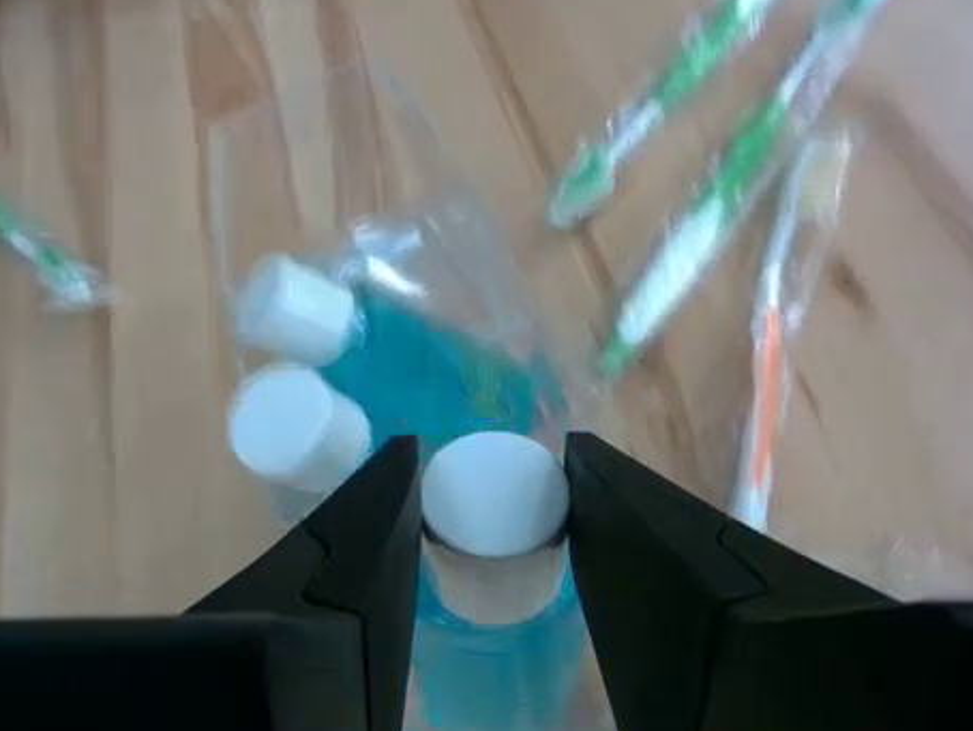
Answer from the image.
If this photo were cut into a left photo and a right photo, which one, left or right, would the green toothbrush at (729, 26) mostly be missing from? Left.
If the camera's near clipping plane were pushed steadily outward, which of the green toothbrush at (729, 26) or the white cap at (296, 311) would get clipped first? The white cap.
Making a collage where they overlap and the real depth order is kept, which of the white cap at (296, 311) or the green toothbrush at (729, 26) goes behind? The green toothbrush.
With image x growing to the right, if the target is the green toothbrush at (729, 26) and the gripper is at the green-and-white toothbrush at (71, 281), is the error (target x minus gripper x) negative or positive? Positive.
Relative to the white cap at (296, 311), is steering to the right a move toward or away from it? Away from.
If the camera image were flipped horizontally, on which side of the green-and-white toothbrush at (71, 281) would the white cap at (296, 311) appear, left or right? Left.
